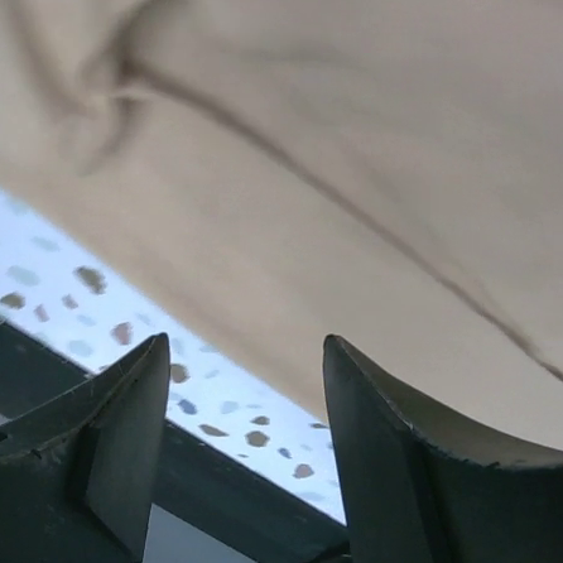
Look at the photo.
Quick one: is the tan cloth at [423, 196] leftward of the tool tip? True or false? false
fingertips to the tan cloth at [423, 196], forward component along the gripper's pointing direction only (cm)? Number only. 6.5
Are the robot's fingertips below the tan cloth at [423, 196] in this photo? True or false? true
